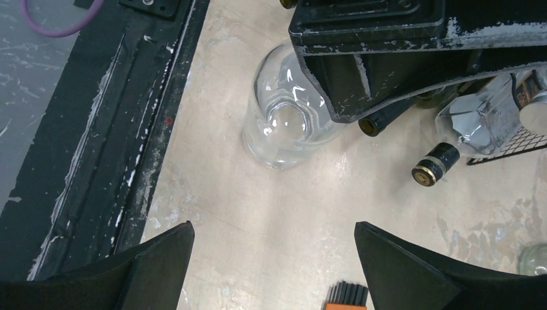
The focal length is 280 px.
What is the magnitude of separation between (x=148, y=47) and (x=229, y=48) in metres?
0.10

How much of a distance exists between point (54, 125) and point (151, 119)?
102 millimetres

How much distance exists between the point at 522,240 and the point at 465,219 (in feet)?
0.31

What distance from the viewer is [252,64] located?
0.38 m

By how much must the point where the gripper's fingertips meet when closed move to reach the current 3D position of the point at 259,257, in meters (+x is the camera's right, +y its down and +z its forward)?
(-0.020, 0.080, 0.182)

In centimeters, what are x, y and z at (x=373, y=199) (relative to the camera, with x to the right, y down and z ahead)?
(12.5, 5.4, 36.6)

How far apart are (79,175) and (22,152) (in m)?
0.06

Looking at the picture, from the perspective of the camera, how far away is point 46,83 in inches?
12.48

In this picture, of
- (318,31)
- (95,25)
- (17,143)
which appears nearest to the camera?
(318,31)

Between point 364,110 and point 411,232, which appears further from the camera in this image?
point 411,232

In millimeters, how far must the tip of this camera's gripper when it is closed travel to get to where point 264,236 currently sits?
196

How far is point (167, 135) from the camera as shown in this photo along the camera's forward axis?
1.108 ft

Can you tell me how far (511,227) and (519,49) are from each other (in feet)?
1.37

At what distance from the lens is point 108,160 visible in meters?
0.32

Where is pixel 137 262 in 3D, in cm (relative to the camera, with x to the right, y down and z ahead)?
(-4.3, 3.2, 8.6)

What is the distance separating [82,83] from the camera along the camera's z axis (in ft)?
1.06

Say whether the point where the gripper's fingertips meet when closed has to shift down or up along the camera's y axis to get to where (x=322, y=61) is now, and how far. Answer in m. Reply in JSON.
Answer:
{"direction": "up", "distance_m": 0.078}

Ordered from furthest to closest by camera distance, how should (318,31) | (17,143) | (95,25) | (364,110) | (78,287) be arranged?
(95,25) → (17,143) → (364,110) → (318,31) → (78,287)

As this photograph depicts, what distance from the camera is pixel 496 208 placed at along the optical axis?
395 mm

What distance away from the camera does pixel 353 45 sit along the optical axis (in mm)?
96

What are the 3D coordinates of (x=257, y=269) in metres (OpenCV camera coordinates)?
(-0.024, 0.129, 0.325)

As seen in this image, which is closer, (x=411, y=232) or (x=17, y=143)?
(x=17, y=143)

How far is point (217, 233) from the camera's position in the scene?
32.5 centimetres

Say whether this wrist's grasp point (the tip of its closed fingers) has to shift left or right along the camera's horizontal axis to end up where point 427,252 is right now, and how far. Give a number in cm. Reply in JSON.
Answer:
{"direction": "right", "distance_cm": 5.2}

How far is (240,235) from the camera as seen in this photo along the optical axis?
32.9cm

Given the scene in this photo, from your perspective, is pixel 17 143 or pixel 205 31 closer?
pixel 17 143

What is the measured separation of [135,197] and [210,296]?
0.461 ft
